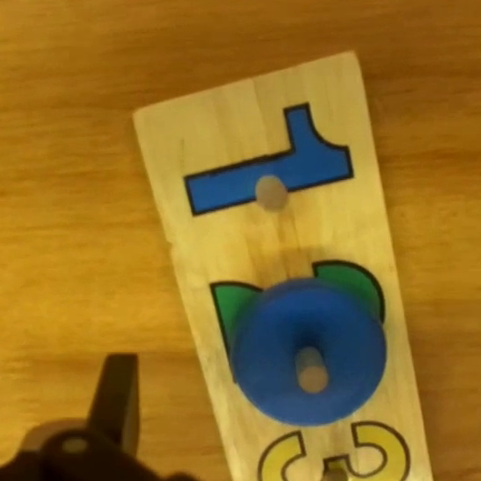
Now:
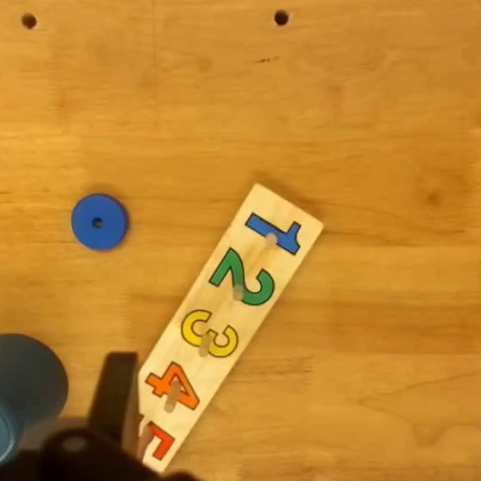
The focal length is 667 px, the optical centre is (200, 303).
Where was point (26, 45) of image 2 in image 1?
out of view
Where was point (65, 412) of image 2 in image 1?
out of view
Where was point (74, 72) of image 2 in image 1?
out of view
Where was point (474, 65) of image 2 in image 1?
out of view
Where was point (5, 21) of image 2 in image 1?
out of view
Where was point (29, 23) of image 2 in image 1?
out of view
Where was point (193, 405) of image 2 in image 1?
out of view
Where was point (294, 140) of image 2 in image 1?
out of view
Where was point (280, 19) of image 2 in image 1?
out of view
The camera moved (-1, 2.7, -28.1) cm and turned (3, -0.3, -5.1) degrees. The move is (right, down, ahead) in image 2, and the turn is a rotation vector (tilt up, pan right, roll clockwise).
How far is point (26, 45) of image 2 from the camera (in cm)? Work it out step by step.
Same point in image 1: out of view, so can't triangulate
Depth ≈ 43.7 cm
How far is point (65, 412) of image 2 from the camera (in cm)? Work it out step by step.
Same point in image 1: out of view, so can't triangulate
Depth ≈ 50.2 cm
